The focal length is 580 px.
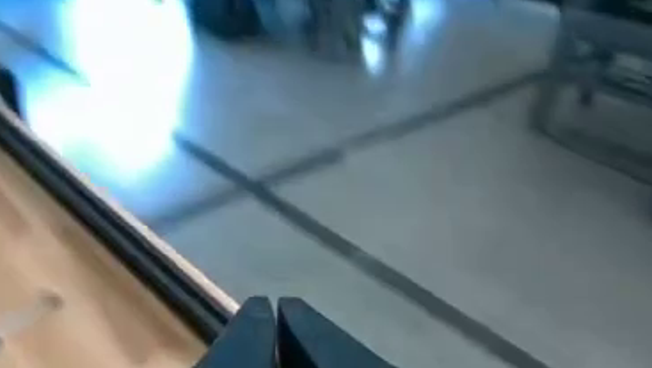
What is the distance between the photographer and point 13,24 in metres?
3.332

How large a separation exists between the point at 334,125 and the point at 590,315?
1.303m

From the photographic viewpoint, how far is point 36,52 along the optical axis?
2996 mm

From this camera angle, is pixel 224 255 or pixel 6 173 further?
pixel 224 255

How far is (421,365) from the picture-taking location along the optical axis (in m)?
1.507

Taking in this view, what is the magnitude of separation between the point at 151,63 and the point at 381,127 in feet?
4.191

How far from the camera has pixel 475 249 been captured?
1.977 meters

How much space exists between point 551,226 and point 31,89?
230.0 cm

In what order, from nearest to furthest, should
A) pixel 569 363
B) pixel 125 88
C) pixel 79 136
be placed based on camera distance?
1. pixel 569 363
2. pixel 79 136
3. pixel 125 88

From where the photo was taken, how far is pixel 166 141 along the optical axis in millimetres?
2332

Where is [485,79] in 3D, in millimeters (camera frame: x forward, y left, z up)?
(3376, -847, 562)

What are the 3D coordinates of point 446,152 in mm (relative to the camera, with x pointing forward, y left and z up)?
(2553, -491, 129)

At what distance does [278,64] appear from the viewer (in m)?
3.239

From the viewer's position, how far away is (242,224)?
1915mm

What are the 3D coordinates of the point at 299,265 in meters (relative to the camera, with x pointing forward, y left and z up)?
(1.773, 0.085, -0.250)

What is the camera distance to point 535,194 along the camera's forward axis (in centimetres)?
234.3

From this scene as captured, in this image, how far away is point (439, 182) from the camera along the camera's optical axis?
2335 mm

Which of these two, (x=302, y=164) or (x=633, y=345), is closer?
(x=633, y=345)

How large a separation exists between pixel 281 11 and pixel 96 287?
11.405 feet

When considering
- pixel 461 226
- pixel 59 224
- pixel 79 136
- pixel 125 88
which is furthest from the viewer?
pixel 125 88

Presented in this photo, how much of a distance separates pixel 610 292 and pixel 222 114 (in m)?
1.636

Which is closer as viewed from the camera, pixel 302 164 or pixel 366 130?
pixel 302 164

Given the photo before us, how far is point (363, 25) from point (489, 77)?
2.741ft
